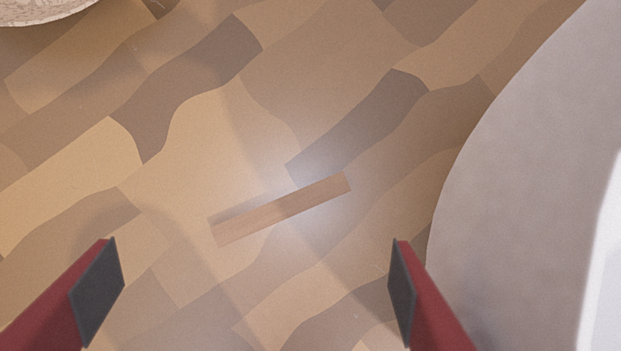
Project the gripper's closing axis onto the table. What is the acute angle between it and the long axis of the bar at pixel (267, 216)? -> 24°
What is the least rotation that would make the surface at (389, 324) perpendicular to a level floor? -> 90°
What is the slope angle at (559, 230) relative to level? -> 88°
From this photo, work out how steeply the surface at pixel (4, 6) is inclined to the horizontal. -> 48°
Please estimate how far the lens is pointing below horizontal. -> 86°
